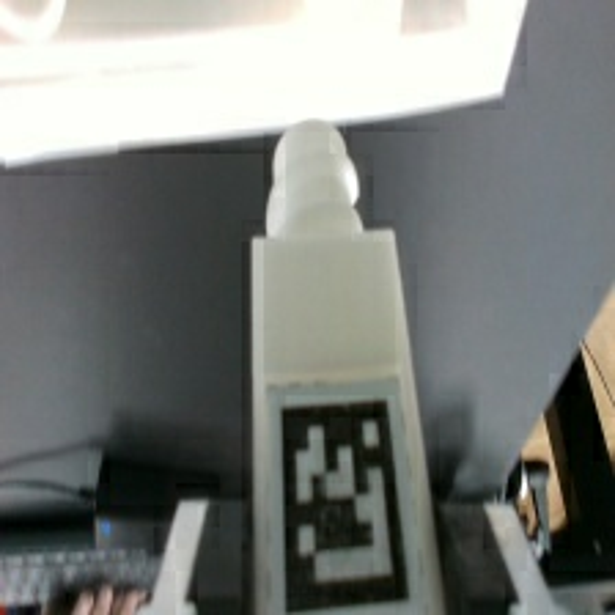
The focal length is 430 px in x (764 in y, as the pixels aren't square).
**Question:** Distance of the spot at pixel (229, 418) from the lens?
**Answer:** The photo places the spot at pixel (229, 418) at a depth of 38.8 centimeters.

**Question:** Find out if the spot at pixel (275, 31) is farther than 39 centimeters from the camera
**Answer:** no

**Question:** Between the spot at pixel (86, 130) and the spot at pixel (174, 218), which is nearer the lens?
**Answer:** Looking at the spot at pixel (174, 218) and the spot at pixel (86, 130), the camera sits closer to the spot at pixel (86, 130).

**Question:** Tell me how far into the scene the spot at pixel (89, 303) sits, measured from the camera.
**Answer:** The estimated depth of the spot at pixel (89, 303) from the camera is 29.4 centimeters.

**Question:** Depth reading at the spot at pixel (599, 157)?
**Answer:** The spot at pixel (599, 157) has a depth from the camera of 26.1 centimeters.

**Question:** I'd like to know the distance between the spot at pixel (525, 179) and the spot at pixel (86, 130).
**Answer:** Going straight from the spot at pixel (525, 179) to the spot at pixel (86, 130) covers 24.0 centimeters.

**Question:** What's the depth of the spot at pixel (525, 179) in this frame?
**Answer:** The spot at pixel (525, 179) is at a depth of 26.6 centimeters.

